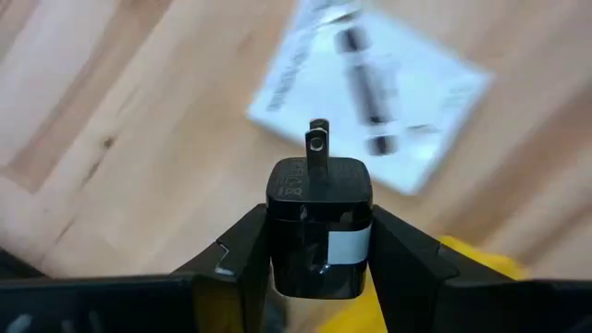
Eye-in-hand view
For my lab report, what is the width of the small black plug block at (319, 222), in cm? Roughly 3.1 cm.
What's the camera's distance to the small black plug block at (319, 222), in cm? Roughly 8.7 cm.
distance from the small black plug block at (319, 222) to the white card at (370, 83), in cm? Roughly 11.3 cm.
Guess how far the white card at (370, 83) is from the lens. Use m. Roughly 0.173 m.
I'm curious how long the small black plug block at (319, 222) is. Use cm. Roughly 5.8 cm.
